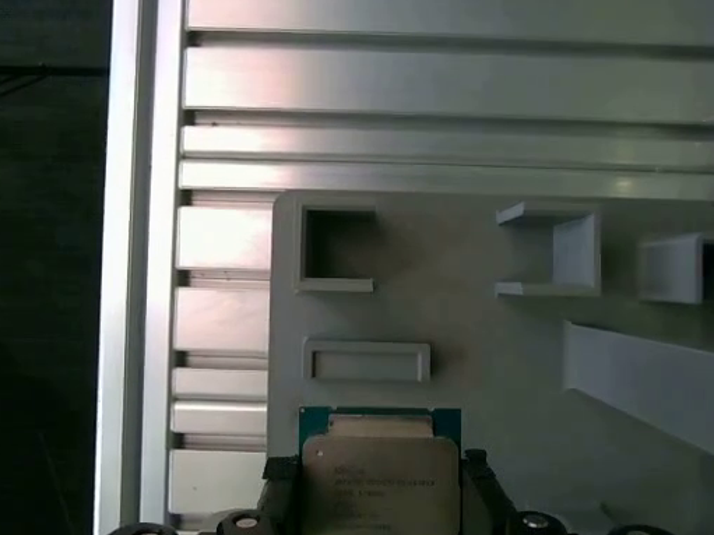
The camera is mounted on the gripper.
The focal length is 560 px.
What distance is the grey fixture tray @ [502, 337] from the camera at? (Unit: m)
0.267 metres

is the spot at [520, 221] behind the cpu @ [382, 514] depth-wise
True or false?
true

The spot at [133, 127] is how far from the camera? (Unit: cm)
27.2 centimetres

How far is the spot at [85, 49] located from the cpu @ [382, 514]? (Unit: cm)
126.5 centimetres

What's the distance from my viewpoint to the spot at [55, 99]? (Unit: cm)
112.8 centimetres

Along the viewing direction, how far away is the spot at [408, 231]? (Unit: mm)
267 millimetres

